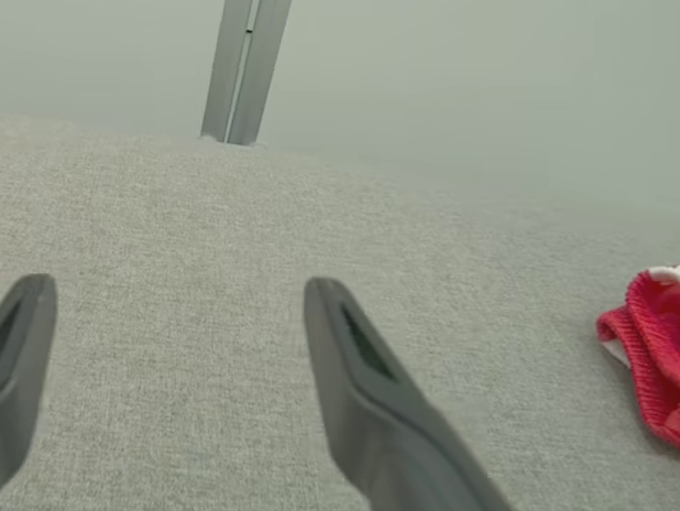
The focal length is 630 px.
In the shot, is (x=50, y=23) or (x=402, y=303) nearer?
(x=402, y=303)

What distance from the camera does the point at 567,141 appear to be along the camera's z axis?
36.93 inches

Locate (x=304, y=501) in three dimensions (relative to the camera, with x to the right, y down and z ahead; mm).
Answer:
(-12, 86, 221)

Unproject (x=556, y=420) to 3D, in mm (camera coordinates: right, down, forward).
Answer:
(89, 70, 297)

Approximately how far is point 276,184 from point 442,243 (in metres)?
0.109

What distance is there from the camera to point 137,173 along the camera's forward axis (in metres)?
0.379

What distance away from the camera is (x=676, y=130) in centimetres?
97.3

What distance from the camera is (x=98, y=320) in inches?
10.10

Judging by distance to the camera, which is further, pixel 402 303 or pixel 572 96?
pixel 572 96

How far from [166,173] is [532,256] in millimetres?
232

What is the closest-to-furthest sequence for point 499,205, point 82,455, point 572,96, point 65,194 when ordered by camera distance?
point 82,455 < point 65,194 < point 499,205 < point 572,96

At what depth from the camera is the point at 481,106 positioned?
0.877 m

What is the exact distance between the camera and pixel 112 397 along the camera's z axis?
0.226 meters

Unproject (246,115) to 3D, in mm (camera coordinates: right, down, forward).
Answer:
(-117, -181, 804)

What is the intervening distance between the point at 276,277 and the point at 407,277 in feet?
0.249

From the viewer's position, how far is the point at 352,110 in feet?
2.739

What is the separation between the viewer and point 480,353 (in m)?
0.320

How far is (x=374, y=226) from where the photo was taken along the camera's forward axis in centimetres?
40.1

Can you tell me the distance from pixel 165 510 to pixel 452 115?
0.751 metres

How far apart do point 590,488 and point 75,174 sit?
0.301 m

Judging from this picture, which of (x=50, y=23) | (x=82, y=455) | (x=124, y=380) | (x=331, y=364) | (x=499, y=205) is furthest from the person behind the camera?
(x=50, y=23)

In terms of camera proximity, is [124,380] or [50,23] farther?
[50,23]

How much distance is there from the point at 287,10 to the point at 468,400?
1.918ft
